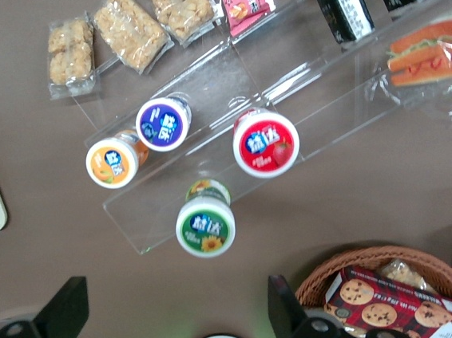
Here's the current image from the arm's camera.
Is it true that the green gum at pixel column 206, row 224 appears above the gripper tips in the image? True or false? True.
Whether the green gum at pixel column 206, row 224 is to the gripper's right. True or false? True.
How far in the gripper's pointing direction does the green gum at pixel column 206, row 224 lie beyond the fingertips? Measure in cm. 12.3 centimetres.
